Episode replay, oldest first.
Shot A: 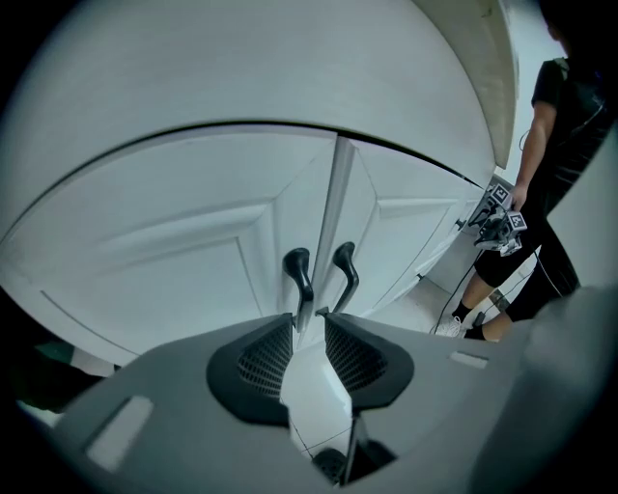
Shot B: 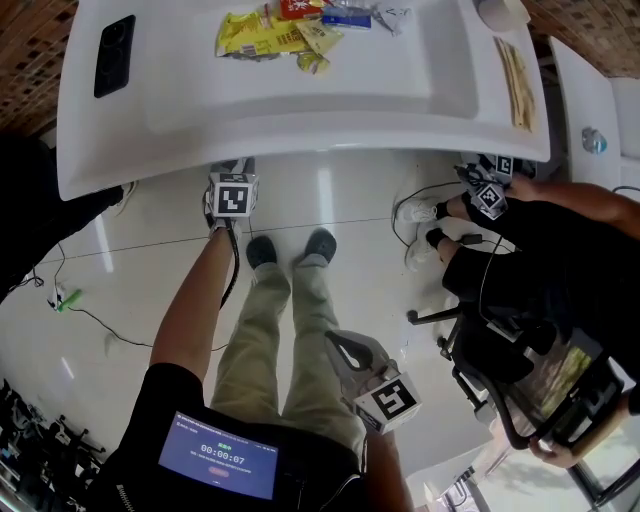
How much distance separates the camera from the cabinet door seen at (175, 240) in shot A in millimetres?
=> Approximately 72 millimeters.
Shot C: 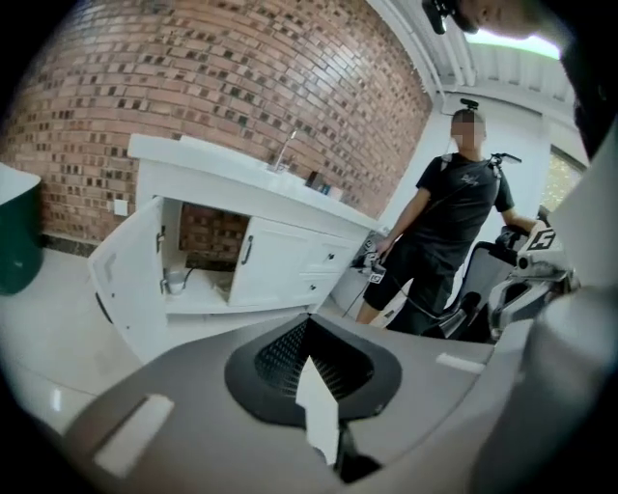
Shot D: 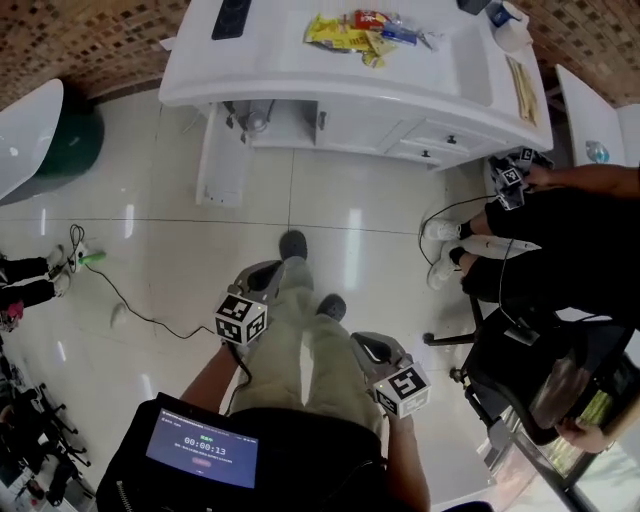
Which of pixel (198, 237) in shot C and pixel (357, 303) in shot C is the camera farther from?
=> Pixel (357, 303) in shot C is further away.
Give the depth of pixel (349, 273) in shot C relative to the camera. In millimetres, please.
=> 1232 millimeters or so.
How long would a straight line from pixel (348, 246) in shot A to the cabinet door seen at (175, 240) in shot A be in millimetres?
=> That's roughly 126 millimeters.
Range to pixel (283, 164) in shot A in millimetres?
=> About 75 millimeters.
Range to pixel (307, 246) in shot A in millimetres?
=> That's 112 millimeters.
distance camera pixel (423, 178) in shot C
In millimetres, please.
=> Its depth is about 641 millimeters.
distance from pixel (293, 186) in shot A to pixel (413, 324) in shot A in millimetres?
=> I get 867 millimeters.
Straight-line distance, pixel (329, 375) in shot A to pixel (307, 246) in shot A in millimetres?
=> Close to 597 millimeters.
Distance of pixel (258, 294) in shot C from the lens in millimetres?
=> The depth is 646 millimeters.
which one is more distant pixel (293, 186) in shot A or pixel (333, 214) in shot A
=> Pixel (333, 214) in shot A, by depth.
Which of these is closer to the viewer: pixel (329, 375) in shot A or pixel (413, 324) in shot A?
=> Pixel (329, 375) in shot A sits closer.
